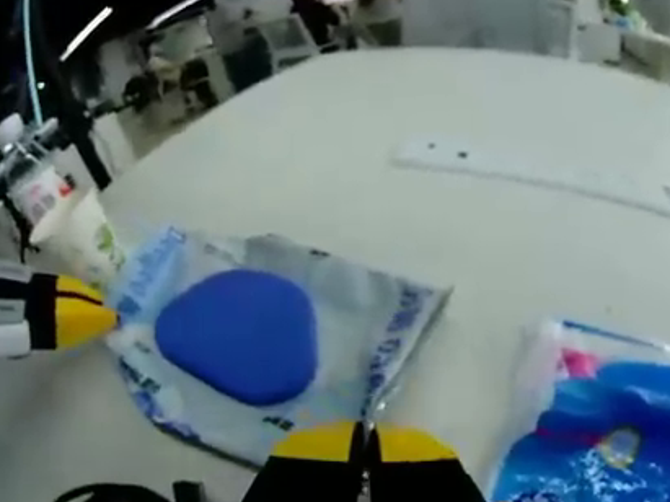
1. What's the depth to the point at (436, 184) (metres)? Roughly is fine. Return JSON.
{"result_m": 0.25}
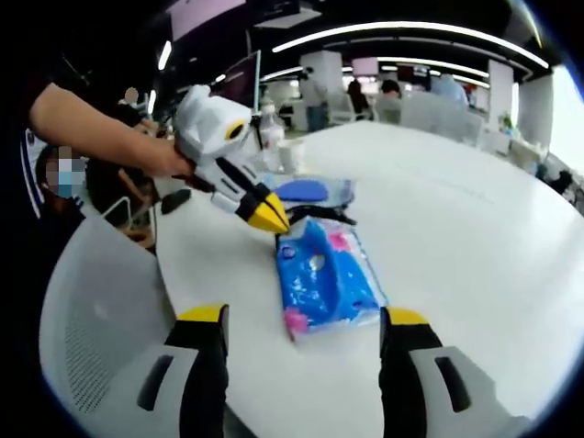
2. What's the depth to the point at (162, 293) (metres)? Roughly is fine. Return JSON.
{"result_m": 0.24}
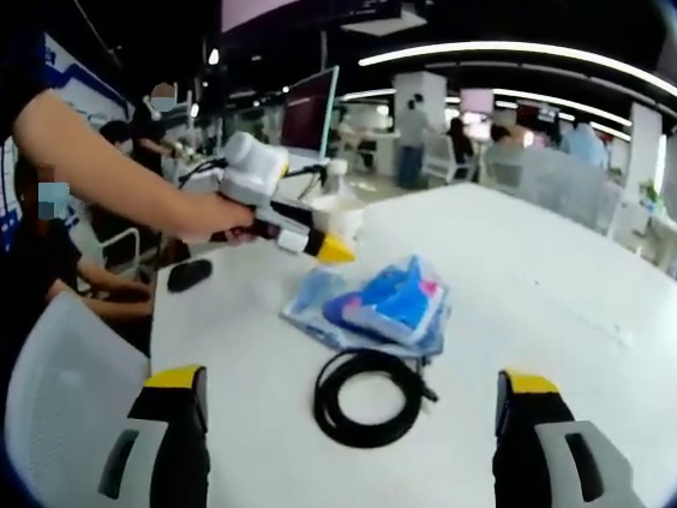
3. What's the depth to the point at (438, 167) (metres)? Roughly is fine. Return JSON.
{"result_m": 2.75}
